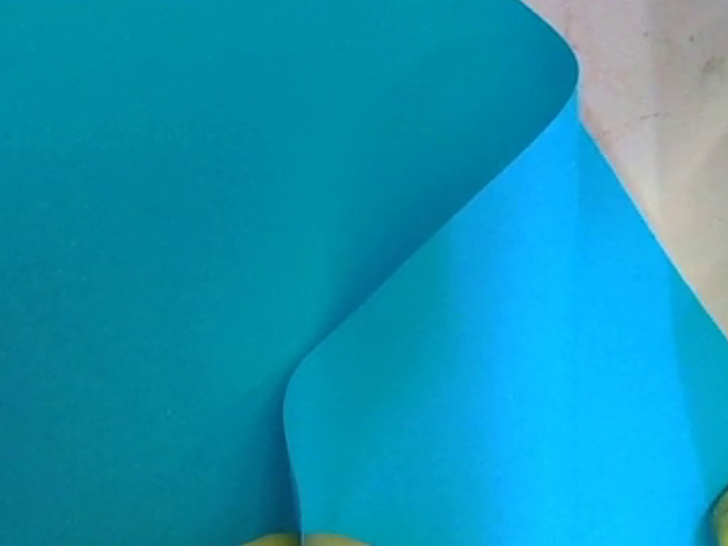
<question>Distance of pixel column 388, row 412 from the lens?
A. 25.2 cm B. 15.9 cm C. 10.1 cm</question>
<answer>C</answer>
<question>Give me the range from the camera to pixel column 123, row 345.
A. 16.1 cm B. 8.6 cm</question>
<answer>B</answer>
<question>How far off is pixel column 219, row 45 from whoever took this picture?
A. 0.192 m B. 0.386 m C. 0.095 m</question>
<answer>C</answer>
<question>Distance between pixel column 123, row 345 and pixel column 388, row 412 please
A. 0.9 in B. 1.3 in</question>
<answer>B</answer>
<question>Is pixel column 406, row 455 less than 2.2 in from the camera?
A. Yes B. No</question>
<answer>B</answer>
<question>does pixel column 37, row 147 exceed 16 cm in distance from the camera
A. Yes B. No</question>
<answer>B</answer>
